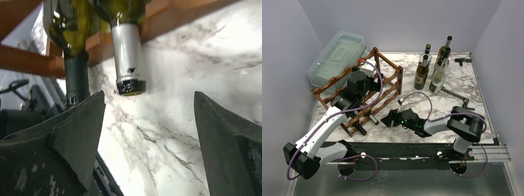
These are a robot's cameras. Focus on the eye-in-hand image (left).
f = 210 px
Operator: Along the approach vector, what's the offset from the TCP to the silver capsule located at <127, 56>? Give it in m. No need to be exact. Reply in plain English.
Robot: Only counting the approach direction, the silver capsule located at <127, 56> is forward of the fingertip plane by 0.06 meters.
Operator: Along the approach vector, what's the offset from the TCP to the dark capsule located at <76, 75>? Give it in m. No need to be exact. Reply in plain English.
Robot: Only counting the approach direction, the dark capsule located at <76, 75> is forward of the fingertip plane by 0.08 meters.
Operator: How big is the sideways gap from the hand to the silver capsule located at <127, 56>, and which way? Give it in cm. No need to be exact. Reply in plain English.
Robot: The off-center distance of the silver capsule located at <127, 56> from the gripper centerline is 2 centimeters to the left.
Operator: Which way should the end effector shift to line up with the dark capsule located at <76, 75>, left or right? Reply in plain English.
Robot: From the hand's current position, the dark capsule located at <76, 75> is to the left.
